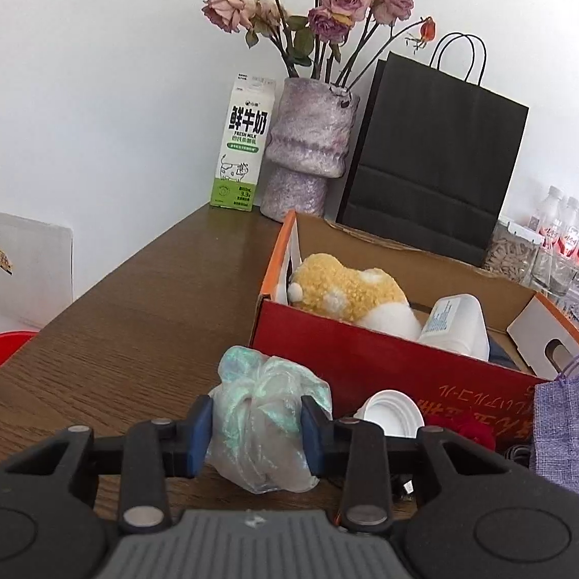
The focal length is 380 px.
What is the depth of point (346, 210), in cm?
58.6
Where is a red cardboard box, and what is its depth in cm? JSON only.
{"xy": [388, 363], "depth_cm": 20.7}
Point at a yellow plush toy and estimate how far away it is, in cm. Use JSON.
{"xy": [342, 291], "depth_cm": 29.6}
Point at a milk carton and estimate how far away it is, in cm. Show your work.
Position in the image: (242, 143)
Edge pixels: (222, 139), (265, 147)
Span in pixels = sqrt((265 - 222)^2 + (147 - 139)^2) = 44 px
Physical span: about 7.1 cm
Depth = focal length * physical span / span in pixels = 380 * 7.1 / 44 = 61.3 cm
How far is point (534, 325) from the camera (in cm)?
37.1
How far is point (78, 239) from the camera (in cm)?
83.5
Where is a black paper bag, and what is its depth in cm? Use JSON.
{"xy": [434, 158], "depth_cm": 52.6}
